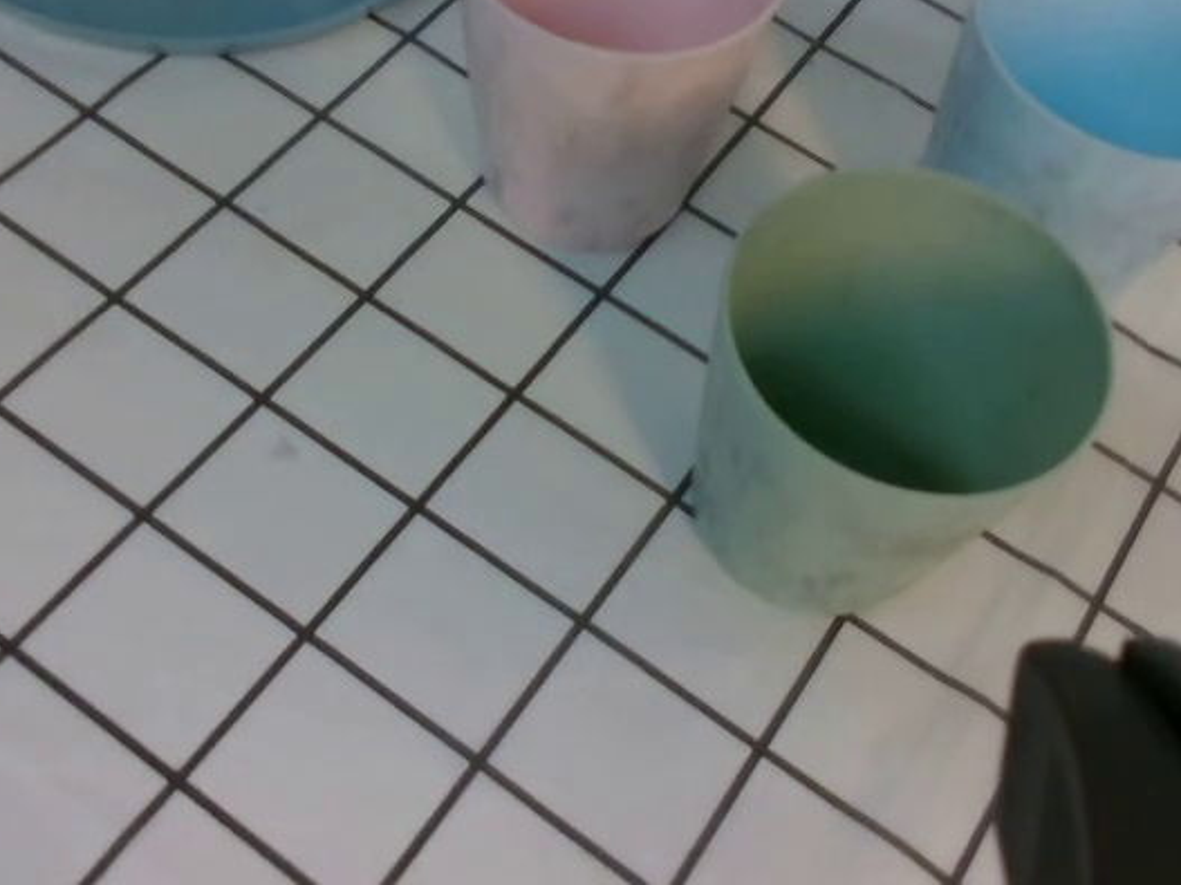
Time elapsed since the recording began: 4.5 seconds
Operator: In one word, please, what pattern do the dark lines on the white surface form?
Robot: Grid
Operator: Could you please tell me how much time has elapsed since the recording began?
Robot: 4.5 seconds have elapsed since the recording began.
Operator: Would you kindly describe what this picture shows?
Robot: The picture shows a green, a pink and a blue cup standing on a white surface with a dark grid, with part of a blue-teal round object at the top left and a dark object at the lower right edge.
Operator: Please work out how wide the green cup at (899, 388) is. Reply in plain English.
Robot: I'd say 9.6 cm.
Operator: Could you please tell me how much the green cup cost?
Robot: I'm afraid I can't tell the green cup's price from a photo.
